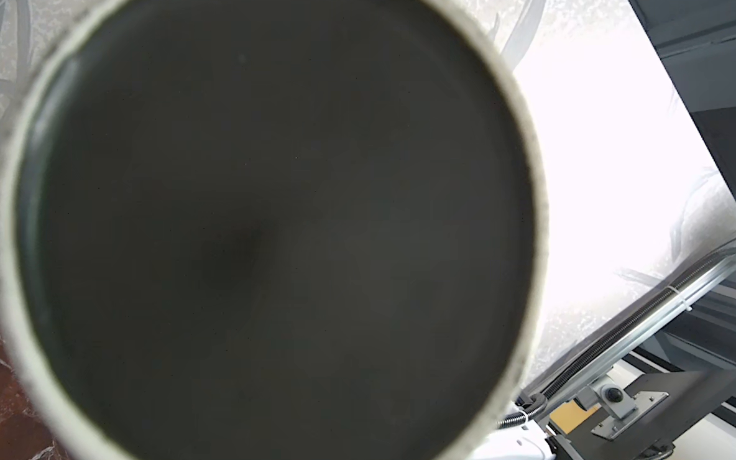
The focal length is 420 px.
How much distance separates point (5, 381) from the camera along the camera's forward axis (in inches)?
15.49

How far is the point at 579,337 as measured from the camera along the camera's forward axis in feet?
2.635

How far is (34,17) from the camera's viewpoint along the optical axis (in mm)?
552

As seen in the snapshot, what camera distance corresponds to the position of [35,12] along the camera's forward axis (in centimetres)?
55.2

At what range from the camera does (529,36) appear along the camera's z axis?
27.59 inches

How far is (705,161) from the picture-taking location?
78.8 centimetres

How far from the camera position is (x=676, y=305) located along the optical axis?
0.794 m

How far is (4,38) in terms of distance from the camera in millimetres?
548

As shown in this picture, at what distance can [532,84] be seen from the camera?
714 mm

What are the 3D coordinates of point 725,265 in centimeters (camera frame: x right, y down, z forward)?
(59.5, 5.7, 80.5)

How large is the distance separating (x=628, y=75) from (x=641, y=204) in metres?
0.201

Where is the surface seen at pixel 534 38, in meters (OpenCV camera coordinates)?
(0.253, -0.280, 0.703)

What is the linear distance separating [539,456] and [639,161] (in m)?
0.548

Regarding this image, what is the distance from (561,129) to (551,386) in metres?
0.406

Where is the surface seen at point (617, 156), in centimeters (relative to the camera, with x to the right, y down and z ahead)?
(40.2, -11.3, 75.9)

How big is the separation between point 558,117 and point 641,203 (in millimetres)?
205
